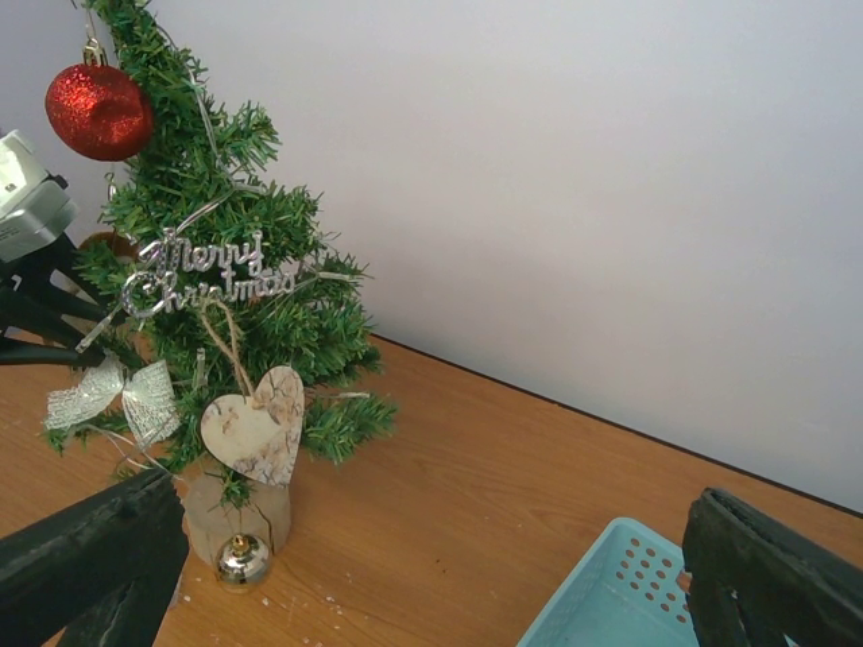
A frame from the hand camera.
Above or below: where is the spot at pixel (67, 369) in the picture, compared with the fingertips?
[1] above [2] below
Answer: 1
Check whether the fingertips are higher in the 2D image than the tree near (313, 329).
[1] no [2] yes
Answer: 1
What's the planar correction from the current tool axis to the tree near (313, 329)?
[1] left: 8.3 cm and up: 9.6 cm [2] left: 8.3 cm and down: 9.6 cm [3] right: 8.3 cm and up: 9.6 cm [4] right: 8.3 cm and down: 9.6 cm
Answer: 2
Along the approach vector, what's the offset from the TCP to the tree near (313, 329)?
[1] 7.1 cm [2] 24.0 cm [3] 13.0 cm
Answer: 2
